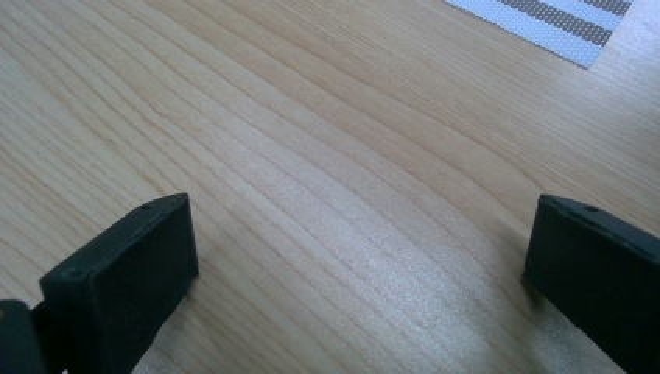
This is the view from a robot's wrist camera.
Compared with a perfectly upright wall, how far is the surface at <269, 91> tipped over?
90°
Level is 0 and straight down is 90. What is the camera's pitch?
66°
